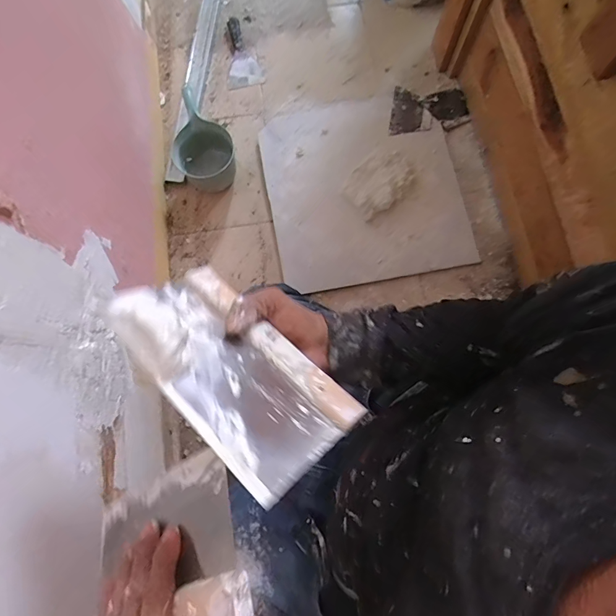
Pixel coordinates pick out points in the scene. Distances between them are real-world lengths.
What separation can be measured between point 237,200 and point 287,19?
0.610 meters

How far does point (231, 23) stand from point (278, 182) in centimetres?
51.8

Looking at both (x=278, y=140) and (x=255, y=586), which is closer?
(x=255, y=586)

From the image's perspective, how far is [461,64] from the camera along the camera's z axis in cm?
93.5

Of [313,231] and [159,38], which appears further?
[159,38]

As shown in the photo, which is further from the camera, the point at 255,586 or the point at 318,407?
the point at 255,586

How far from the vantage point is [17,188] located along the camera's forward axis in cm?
45.0

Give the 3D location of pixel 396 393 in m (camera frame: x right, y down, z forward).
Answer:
(0.121, 0.118, 0.529)

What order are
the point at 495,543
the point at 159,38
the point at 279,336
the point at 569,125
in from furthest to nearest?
the point at 159,38 → the point at 569,125 → the point at 279,336 → the point at 495,543

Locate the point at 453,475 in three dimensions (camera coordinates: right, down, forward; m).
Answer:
(0.103, 0.119, 0.274)

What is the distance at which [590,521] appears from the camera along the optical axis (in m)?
0.178

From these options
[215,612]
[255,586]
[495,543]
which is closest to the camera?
[495,543]

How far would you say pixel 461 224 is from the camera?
95.4cm

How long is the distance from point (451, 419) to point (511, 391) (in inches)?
2.69

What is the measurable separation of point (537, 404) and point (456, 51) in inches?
38.76

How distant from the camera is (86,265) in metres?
0.567

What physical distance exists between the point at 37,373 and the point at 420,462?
0.424m

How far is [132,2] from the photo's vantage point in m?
0.931

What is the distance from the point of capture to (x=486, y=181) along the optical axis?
96.8cm

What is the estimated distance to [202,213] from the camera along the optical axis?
3.135ft

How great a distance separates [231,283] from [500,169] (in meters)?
0.701

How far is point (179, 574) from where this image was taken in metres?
0.293

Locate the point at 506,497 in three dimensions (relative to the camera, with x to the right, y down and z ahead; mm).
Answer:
(114, 109, 222)
